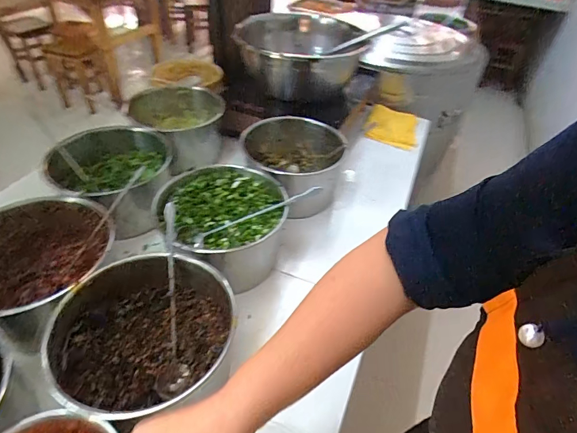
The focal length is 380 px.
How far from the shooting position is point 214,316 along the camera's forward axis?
0.544 meters

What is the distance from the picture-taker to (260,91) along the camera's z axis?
3.703 feet

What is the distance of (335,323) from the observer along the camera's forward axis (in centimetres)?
31.8

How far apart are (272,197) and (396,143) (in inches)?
19.93

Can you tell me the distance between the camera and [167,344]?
1.739 feet

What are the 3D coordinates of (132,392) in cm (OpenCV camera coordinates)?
(-19.4, 21.9, 47.2)

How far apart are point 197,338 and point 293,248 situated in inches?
11.03

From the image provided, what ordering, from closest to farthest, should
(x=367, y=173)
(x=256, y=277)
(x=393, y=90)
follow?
(x=256, y=277) → (x=367, y=173) → (x=393, y=90)

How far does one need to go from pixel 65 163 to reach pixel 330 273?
0.607 meters

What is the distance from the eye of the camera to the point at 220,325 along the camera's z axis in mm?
534

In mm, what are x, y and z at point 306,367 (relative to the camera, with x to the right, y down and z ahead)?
(15, 127, 316)

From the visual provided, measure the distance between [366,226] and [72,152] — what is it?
0.626 m

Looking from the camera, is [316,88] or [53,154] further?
[316,88]

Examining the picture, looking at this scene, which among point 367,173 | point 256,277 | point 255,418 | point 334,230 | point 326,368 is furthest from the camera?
point 367,173

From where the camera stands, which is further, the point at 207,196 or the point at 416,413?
the point at 416,413

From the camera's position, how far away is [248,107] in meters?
0.947

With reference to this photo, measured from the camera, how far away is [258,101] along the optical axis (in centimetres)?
119.3

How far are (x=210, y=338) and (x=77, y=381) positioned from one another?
0.164 m

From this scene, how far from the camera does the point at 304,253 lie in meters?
0.767

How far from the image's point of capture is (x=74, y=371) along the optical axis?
17.71 inches

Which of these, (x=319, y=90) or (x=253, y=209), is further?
(x=319, y=90)

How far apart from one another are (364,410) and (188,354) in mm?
759

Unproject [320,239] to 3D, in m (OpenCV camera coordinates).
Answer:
(0.067, 0.047, 0.778)
